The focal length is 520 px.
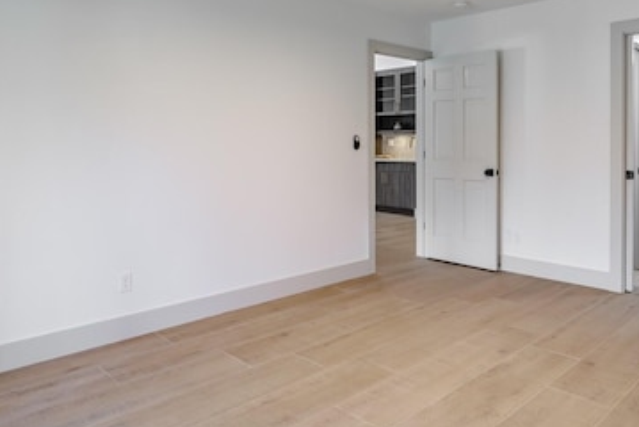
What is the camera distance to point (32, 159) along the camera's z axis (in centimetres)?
302

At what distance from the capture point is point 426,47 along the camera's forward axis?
17.6 ft

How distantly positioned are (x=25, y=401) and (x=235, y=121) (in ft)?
6.98

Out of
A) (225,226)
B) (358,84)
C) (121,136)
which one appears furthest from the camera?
(358,84)

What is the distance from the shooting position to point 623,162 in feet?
13.6

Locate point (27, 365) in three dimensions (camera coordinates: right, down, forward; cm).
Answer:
(-162, 83, 312)

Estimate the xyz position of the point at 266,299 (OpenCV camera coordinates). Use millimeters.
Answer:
(-408, 663, 4234)

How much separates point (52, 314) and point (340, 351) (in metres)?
1.71

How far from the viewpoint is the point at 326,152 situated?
179 inches

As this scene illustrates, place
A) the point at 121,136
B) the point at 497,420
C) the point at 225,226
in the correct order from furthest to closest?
the point at 225,226 → the point at 121,136 → the point at 497,420

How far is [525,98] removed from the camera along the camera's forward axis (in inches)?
184

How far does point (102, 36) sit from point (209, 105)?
83 cm

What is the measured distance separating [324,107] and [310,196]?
0.79 meters

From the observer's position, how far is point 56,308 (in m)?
3.22

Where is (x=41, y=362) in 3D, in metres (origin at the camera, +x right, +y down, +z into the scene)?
(-1.57, 0.83, 3.18)

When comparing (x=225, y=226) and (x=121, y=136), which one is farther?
(x=225, y=226)

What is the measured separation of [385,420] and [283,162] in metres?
2.34

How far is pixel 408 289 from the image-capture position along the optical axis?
14.9ft

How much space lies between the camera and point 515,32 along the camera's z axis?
15.3 ft

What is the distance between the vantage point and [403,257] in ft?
18.9

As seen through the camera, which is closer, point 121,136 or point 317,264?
point 121,136

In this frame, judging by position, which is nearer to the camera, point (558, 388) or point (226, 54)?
point (558, 388)

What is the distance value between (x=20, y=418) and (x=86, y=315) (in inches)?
32.4
